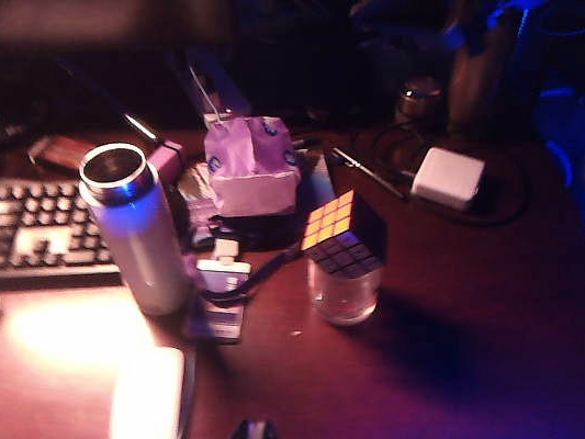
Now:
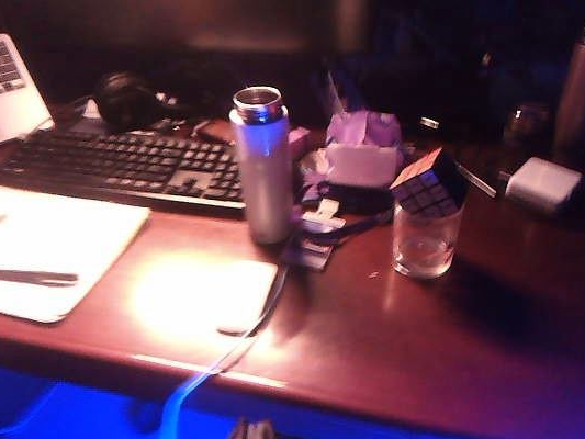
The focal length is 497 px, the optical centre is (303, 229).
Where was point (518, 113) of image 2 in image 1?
[409, 94]
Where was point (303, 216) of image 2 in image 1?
[199, 265]
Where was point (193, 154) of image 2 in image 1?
[37, 204]
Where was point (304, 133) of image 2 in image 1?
[176, 151]
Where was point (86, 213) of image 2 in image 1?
out of view
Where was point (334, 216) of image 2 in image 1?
[235, 261]
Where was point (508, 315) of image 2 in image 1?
[444, 356]
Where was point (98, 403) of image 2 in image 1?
out of view
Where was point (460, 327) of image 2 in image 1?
[400, 385]
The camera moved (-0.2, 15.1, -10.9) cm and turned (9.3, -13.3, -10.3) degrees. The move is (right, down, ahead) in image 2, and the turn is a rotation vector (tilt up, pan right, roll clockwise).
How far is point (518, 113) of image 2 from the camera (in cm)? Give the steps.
Match in image 1: (409, 94)
Lens distortion: small
With the camera's turn undone = (409, 94) rotated by (-9.3, 13.3, 10.3) degrees = (550, 203)
Parallax in y = 203 − 113 = 90 px
Pixels from centre = 203 − 229 = -26 px
Depth = (focal length × move down − pixels from centre × move ahead) ÷ parallax = (497 × 15.1 − (-26) × (-10.9)) ÷ 90 = (7504.7 − 283.4) ÷ 90 = 7221.3 ÷ 90 = 80.2 cm
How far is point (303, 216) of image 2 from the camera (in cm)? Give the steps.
Match in image 1: (199, 265)
Lens distortion: small
With the camera's turn undone = (199, 265) rotated by (-9.3, 13.3, 10.3) degrees = (302, 337)
Parallax in y = 337 − 216 = 121 px
Pixels from centre = 337 − 229 = 108 px
Depth = (focal length × move down − pixels from centre × move ahead) ÷ parallax = (497 × 15.1 − 108 × (-10.9)) ÷ 121 = (7504.7 − (-1177.2)) ÷ 121 = 8681.9 ÷ 121 = 71.8 cm
